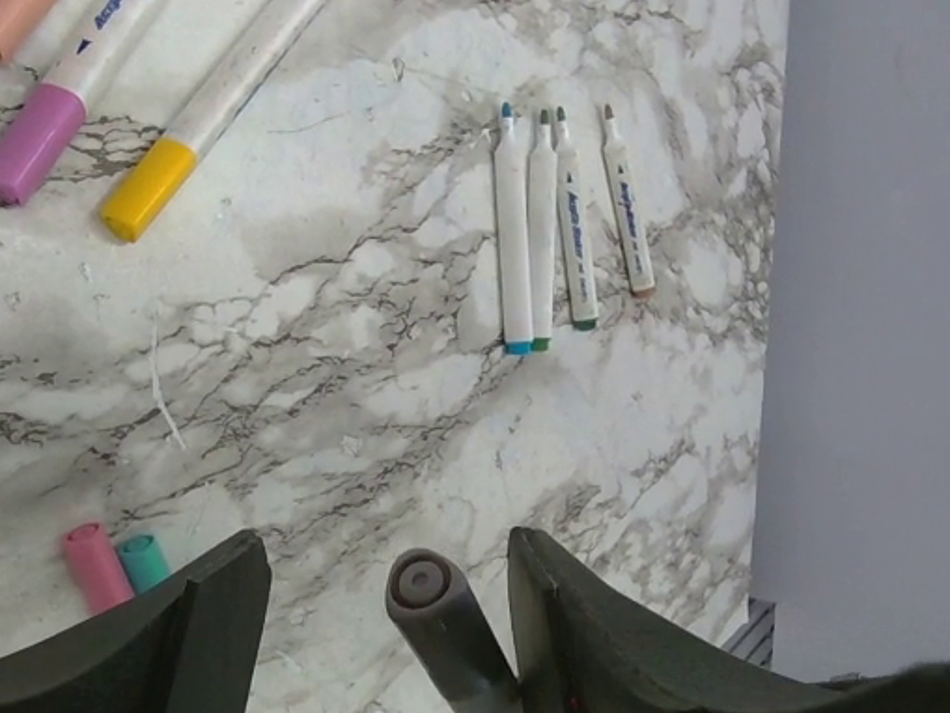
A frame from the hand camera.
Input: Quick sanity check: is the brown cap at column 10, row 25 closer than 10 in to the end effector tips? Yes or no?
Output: Yes.
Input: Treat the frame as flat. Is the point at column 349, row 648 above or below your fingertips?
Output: Below.
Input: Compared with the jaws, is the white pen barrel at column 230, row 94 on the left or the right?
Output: Left.
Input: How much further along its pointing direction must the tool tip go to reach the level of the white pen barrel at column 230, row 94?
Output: Approx. 13.9 cm.
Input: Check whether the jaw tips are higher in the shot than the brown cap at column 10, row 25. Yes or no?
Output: No.
